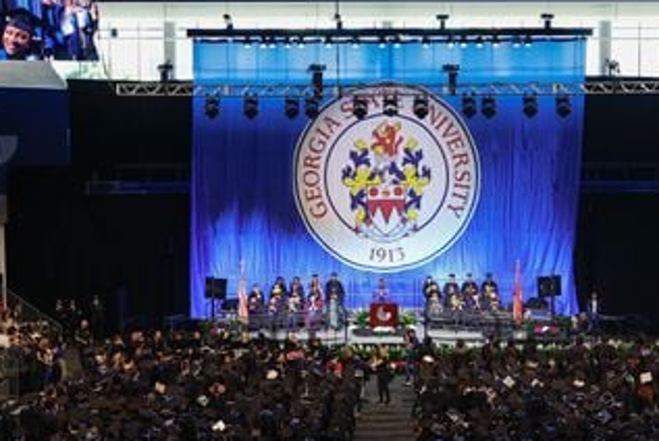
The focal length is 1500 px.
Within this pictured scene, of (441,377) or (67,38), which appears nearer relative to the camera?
(441,377)

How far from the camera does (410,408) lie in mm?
31050

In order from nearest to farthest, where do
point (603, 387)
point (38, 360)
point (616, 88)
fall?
point (603, 387) → point (38, 360) → point (616, 88)

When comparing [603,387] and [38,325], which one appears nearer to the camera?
[603,387]

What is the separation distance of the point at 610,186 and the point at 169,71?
1222cm

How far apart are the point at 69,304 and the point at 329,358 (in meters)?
11.5

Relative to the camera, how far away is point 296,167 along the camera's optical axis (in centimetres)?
3991

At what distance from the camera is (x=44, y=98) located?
40084mm

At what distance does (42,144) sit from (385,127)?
907cm

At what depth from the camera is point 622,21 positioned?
42.9m

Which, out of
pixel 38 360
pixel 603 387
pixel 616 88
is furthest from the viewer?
pixel 616 88

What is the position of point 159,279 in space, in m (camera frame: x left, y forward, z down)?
(4.74, 42.08, 1.65)

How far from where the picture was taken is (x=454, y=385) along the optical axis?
1035 inches

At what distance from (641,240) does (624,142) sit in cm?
278

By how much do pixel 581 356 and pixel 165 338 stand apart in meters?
10.3

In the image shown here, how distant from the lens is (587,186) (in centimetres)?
4072

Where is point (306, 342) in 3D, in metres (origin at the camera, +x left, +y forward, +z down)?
(0.53, 35.00, 2.84)

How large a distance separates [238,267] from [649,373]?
14.4 metres

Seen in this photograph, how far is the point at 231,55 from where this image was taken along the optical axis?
39381 mm

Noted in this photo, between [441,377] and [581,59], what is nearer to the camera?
[441,377]

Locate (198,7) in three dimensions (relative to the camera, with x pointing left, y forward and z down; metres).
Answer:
(3.69, 42.75, -6.02)

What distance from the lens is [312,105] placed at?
39.5 metres

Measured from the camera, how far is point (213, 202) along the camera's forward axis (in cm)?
3984
